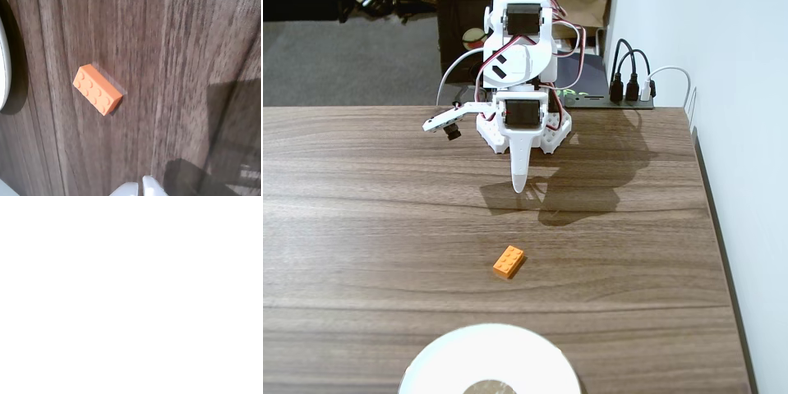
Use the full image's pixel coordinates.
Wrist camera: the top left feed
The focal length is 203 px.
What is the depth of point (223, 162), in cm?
11.4
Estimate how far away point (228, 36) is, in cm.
9.3
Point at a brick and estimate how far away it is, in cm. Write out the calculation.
Location: (98, 90)
Endpoints: (86, 98), (106, 78)
Apparent span = sqrt((106 - 86)^2 + (98 - 78)^2) = 28 px
True span: about 2.0 cm
Distance from the camera = focal length * true span / apparent span = 203 * 2.0 / 28 = 14.5 cm
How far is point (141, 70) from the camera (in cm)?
12.5
